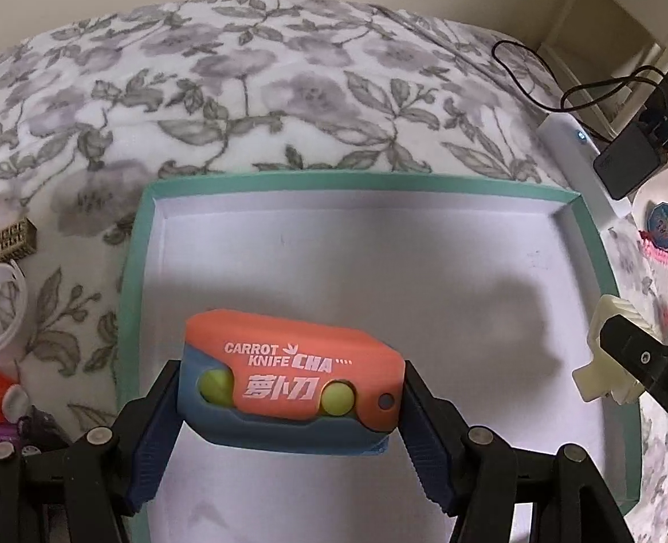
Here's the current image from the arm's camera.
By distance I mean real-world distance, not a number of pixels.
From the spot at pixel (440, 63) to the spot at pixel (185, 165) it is 26.6 centimetres.
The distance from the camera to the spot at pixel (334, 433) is 9.9 centimetres.
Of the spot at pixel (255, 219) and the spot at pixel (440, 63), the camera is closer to the spot at pixel (255, 219).
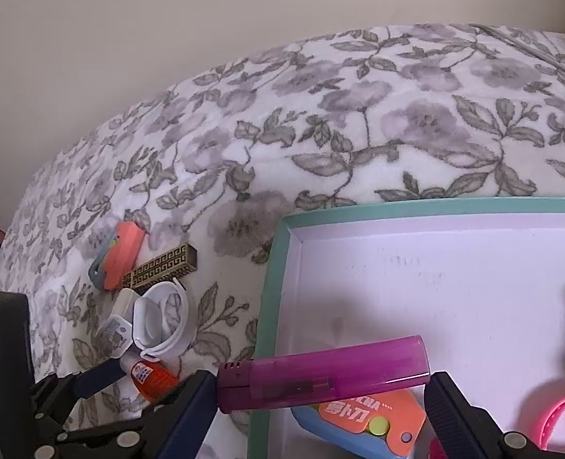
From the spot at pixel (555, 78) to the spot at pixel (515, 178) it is 16.8 centimetres.
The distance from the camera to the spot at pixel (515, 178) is 18.3 centimetres.
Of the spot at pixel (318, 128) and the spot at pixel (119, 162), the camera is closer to the spot at pixel (318, 128).
